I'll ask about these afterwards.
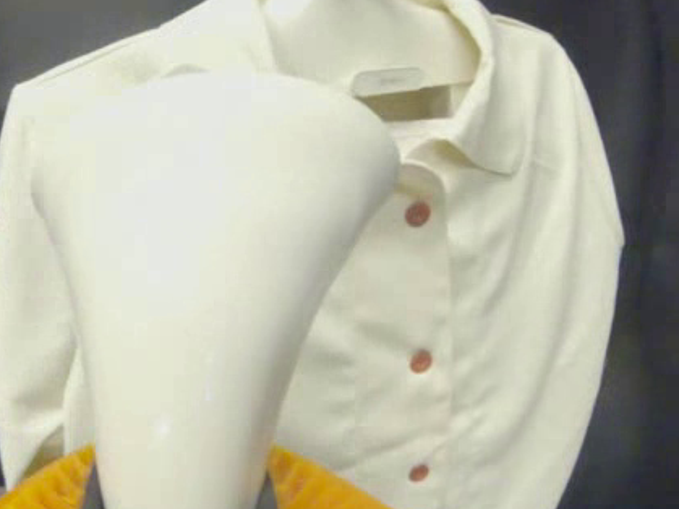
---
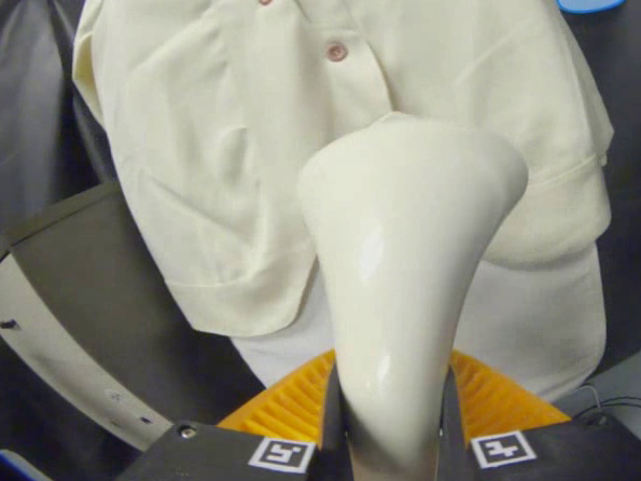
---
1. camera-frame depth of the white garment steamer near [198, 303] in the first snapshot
10.9 cm
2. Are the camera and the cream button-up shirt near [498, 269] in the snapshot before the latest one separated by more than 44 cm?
no
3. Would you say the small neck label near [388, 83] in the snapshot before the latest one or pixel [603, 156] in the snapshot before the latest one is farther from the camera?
pixel [603, 156] in the snapshot before the latest one
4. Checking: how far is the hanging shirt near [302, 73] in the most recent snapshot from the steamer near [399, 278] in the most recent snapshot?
17.1 cm
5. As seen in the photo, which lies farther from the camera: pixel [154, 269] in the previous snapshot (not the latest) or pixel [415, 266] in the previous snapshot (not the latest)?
pixel [415, 266] in the previous snapshot (not the latest)
